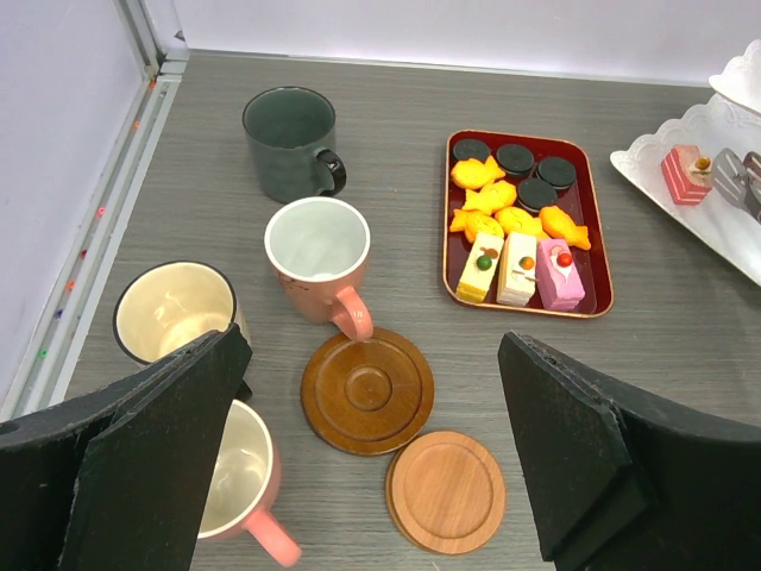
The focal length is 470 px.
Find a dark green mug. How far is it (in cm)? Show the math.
Pixel: (289, 121)
Edges: (251, 151), (334, 136)
Size in pixels = √((334 - 251)² + (151 - 136)²) = 84 px
True size ≈ 8.2 cm
Distance = focal length × true size / size in pixels = 470 × 8.2 / 84 = 45.9 cm
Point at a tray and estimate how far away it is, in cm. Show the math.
Pixel: (577, 201)
Edges: (444, 222), (601, 225)
Size in pixels = √((601 - 444)² + (225 - 222)²) = 157 px
True size ≈ 16.7 cm
Distance = focal length × true size / size in pixels = 470 × 16.7 / 157 = 50.0 cm
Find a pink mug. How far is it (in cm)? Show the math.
Pixel: (318, 234)
Edges: (315, 196), (320, 322)
Size in pixels = √((320 - 315)² + (322 - 196)²) = 126 px
True size ≈ 11.0 cm
Distance = focal length × true size / size in pixels = 470 × 11.0 / 126 = 41.0 cm
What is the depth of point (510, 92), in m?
0.628
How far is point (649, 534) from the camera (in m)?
0.073
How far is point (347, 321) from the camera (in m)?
0.372
